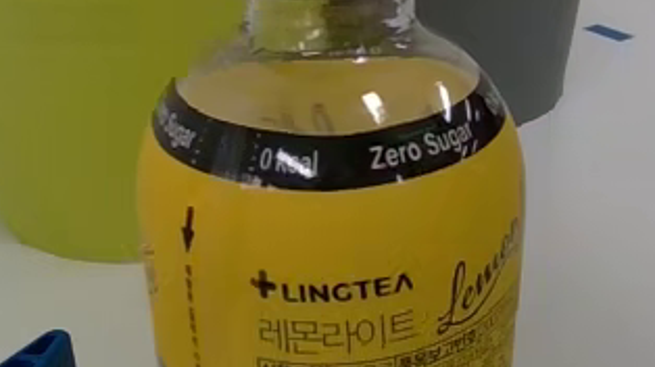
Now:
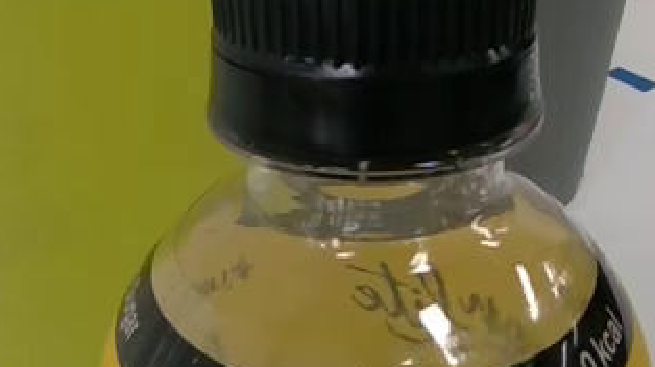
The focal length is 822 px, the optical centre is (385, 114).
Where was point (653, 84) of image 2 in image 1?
[627, 36]
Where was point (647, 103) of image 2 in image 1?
[620, 50]
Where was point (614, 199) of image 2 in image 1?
[589, 111]
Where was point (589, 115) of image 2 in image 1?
[564, 24]
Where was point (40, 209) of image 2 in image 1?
[96, 1]
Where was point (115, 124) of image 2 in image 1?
out of view
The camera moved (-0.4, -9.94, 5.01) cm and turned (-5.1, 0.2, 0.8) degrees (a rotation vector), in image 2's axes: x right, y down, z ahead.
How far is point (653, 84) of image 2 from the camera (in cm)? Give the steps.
Match in image 1: (627, 36)
Lens distortion: small
Without the rotation = (627, 36) rotated by (5.1, -0.2, -0.8) degrees = (625, -42)
Shift in y = -42 - 84 = -126 px
Pixels from centre = -42 - 114 = -156 px
Depth = (focal length * move down - pixels from centre * move ahead) / shift = (822 * (-9.94) - (-156) * 5.01) / (-126) = (-8170.68 - (-781.56)) / (-126) = -7389.12 / (-126) = 58.6 cm
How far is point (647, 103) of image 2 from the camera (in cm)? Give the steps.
Match in image 1: (620, 50)
Lens distortion: small
Without the rotation = (620, 50) rotated by (5.1, -0.2, -0.8) degrees = (618, -28)
Shift in y = -28 - 103 = -131 px
Pixels from centre = -28 - 114 = -142 px
Depth = (focal length * move down - pixels from centre * move ahead) / shift = (822 * (-9.94) - (-142) * 5.01) / (-131) = (-8170.68 - (-711.42)) / (-131) = -7459.26 / (-131) = 56.9 cm
